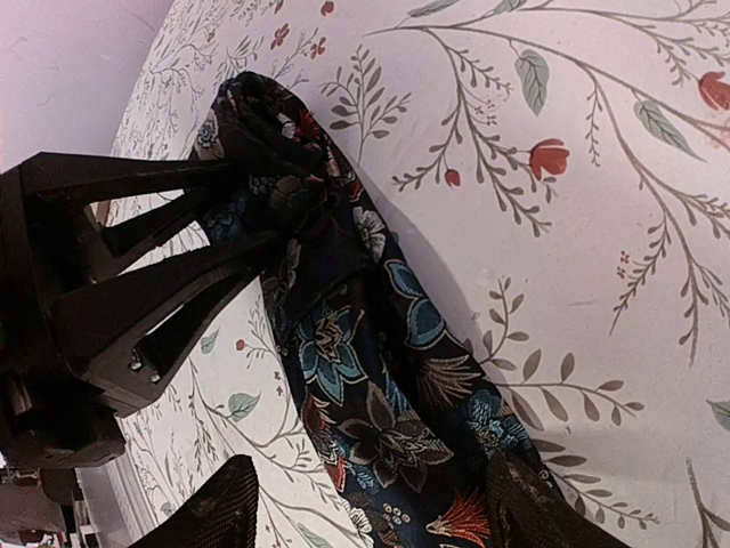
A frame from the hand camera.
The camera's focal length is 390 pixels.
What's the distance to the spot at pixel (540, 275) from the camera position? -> Approximately 3.7 in.
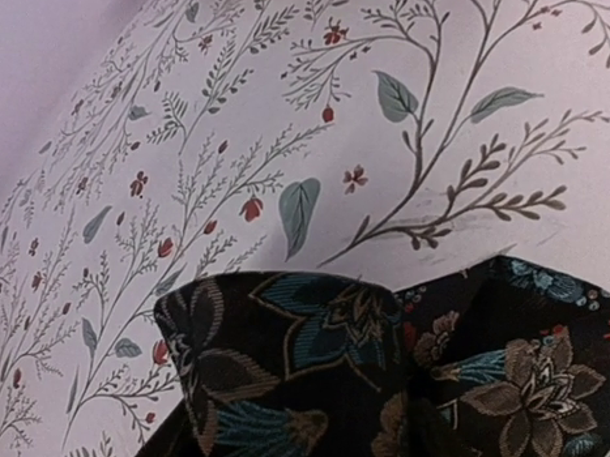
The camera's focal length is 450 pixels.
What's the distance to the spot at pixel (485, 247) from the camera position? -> Approximately 5.1 in.
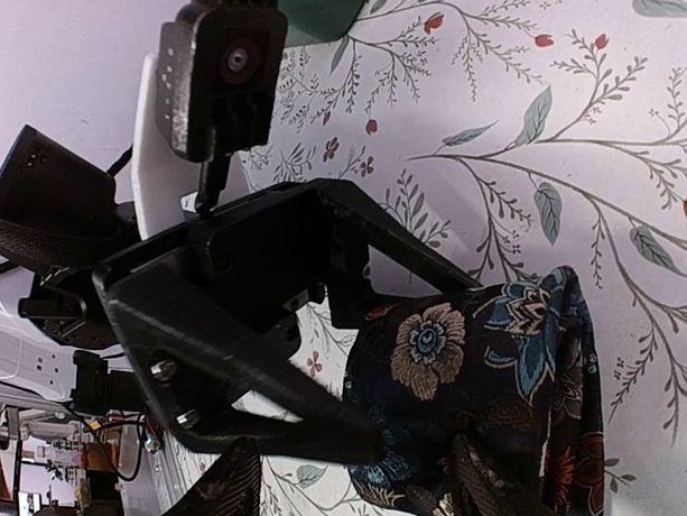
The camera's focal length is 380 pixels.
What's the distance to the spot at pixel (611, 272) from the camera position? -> Approximately 4.0 in.
